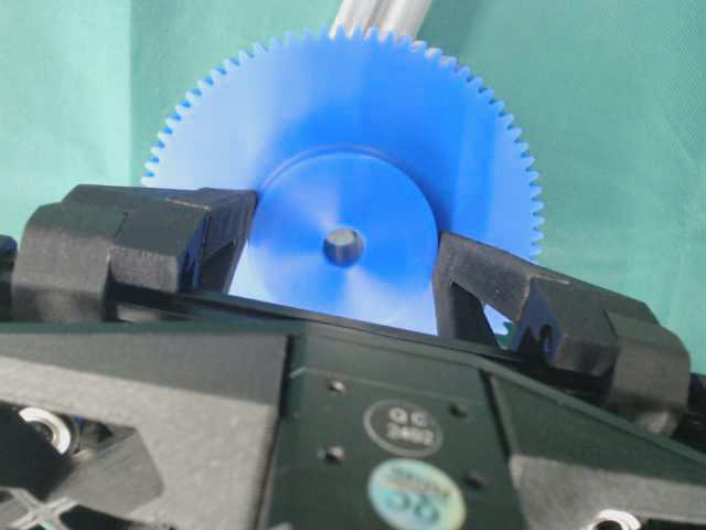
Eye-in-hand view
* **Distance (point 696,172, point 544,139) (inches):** 2
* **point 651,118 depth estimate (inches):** 10
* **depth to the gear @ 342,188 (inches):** 7
